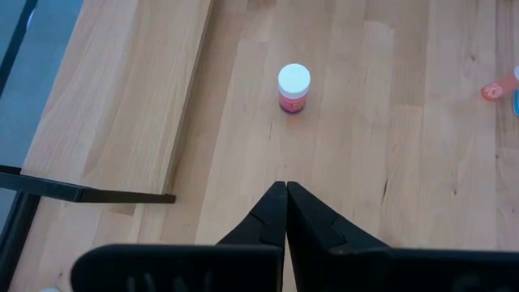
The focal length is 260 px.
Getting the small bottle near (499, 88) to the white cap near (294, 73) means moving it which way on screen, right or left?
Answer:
left
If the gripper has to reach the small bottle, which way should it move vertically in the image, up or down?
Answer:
up
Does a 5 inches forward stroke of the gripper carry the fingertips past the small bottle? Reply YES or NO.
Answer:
NO
